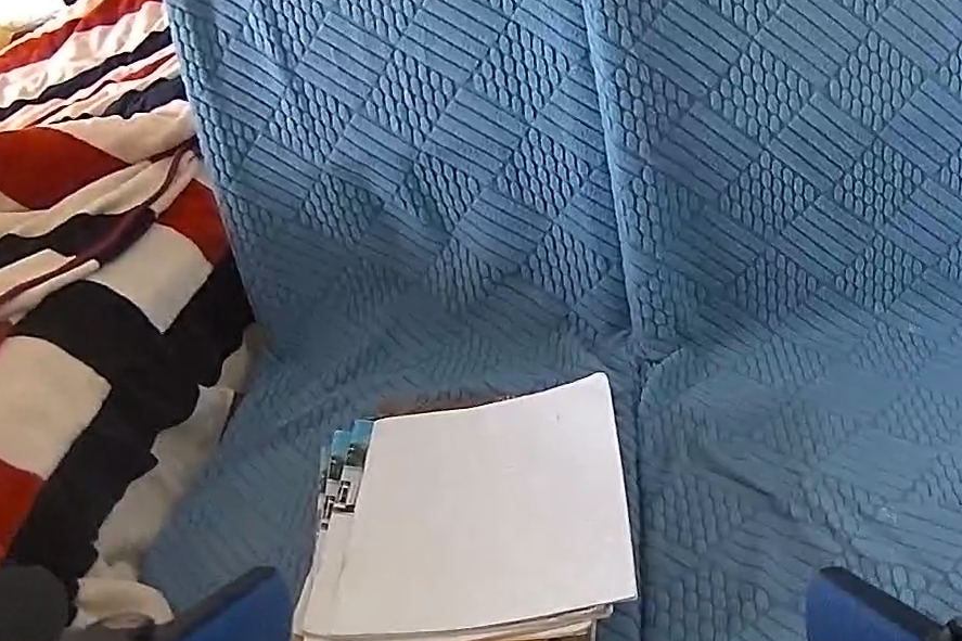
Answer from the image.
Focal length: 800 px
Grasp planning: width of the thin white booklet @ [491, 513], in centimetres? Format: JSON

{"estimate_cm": 17.4}

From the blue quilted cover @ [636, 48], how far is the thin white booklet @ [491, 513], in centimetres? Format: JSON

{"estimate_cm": 32.3}

